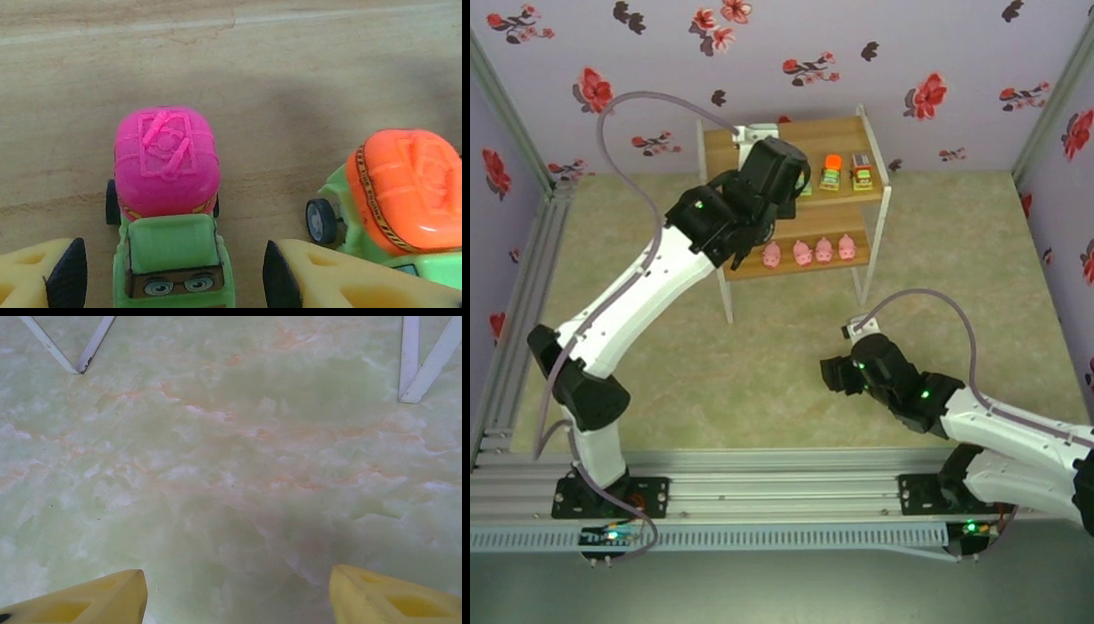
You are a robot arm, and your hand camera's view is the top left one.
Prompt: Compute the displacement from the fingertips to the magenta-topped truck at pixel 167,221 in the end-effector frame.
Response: Left by 2 mm / up by 4 mm / back by 1 mm

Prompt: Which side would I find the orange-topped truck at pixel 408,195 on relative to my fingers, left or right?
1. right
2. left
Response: 1.

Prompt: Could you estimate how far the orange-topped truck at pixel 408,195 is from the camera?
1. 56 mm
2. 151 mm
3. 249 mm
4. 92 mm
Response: 4.

